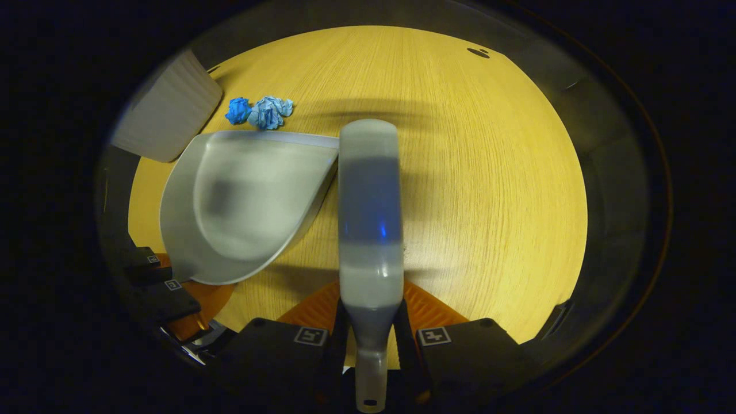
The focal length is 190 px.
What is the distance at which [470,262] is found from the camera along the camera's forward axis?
5.26 inches

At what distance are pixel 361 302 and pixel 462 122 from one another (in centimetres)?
18.9

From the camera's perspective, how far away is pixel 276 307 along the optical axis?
0.139 m

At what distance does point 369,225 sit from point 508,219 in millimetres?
132

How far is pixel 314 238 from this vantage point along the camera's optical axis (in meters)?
0.143

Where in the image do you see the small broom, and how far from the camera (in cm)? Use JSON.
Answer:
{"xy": [370, 213], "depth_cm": 9.4}

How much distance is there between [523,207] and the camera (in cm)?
13.3

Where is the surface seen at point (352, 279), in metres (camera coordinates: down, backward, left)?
(0.041, -0.091, 0.009)

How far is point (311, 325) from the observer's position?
74 mm

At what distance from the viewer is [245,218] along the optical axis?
145 mm

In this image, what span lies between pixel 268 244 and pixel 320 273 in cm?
5.4

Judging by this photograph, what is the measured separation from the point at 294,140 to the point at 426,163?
12.0 centimetres

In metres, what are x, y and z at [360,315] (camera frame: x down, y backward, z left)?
(0.067, -0.089, 0.005)

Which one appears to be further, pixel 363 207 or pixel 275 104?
pixel 275 104

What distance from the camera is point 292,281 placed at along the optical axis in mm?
141

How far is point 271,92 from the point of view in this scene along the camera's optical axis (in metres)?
0.157

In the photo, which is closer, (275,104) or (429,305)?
(429,305)
